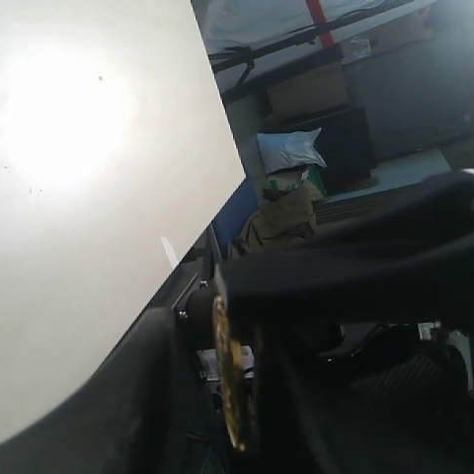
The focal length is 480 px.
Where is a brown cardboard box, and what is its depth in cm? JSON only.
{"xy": [319, 89], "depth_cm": 341.7}
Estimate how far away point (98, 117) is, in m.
0.484
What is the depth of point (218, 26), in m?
1.954
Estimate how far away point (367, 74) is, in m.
3.338
